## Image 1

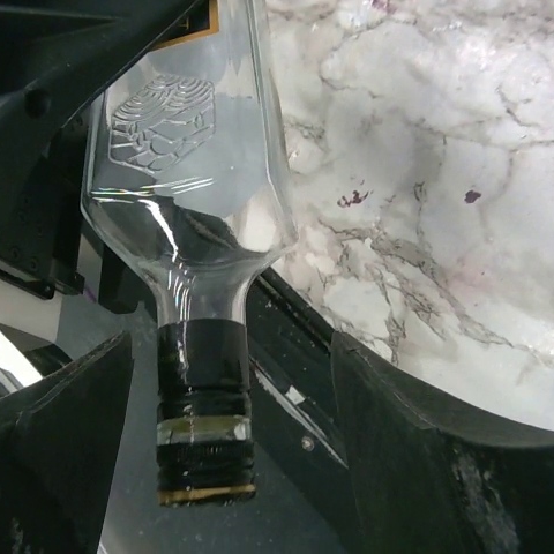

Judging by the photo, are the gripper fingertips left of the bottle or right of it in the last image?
right
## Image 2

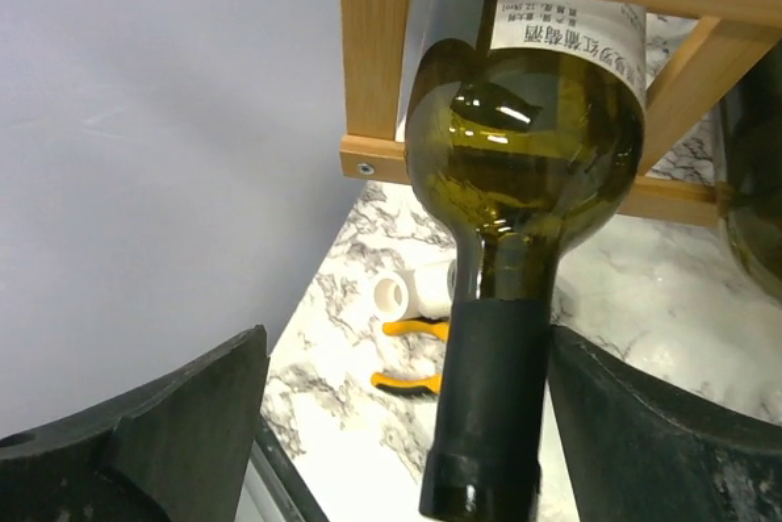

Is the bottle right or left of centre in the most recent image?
right
